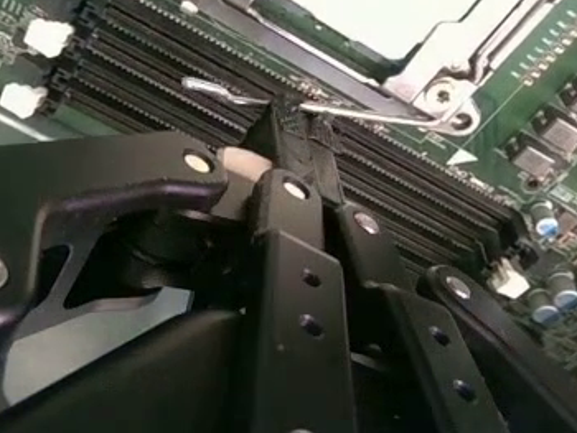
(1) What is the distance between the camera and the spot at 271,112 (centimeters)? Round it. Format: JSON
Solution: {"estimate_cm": 15}
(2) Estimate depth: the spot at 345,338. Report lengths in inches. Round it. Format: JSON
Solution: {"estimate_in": 3}
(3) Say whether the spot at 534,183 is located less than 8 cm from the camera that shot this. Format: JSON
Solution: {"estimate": false}
